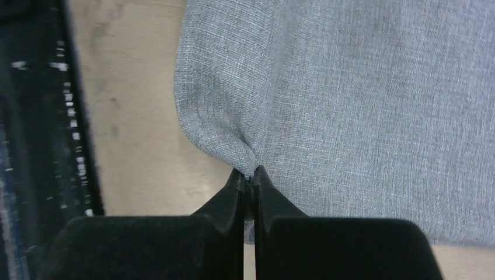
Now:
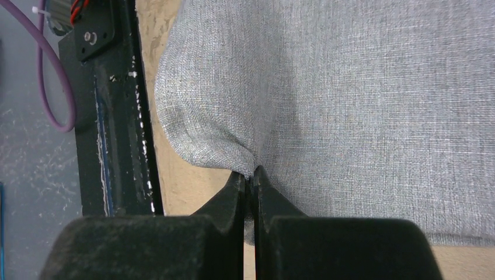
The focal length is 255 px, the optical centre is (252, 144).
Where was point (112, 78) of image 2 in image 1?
[18, 65]
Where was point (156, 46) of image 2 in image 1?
[100, 35]
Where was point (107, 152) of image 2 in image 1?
[10, 169]
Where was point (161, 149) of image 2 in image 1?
[109, 169]
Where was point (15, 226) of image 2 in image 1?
out of view
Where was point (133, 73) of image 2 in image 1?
[61, 65]
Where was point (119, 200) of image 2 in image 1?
[34, 235]
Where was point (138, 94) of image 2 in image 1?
[70, 95]
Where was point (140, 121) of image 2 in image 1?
[75, 130]
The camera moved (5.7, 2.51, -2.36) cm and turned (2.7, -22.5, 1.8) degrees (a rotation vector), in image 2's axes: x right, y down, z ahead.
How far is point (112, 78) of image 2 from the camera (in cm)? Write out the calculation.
Same point in image 1: (18, 65)
Lens distortion: small
Without the rotation = (18, 65) rotated by (-2.7, 22.5, -1.8) degrees = (159, 98)
Parallax in x = 159 - 112 = 47 px
Pixels from centre = 159 - 252 = -93 px
Depth = (focal length * move right - pixels from centre * move ahead) / parallax = (255 * 5.7 - (-93) * (-2.36)) / 47 = (1453.5 - 219.48) / 47 = 1234.02 / 47 = 26.3 cm
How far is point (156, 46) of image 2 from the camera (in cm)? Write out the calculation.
Same point in image 1: (100, 35)
Lens distortion: small
Without the rotation = (100, 35) rotated by (-2.7, 22.5, -1.8) degrees = (214, 65)
Parallax in x = 214 - 156 = 58 px
Pixels from centre = 214 - 252 = -38 px
Depth = (focal length * move right - pixels from centre * move ahead) / parallax = (255 * 5.7 - (-38) * (-2.36)) / 58 = (1453.5 - 89.68) / 58 = 1363.82 / 58 = 23.5 cm
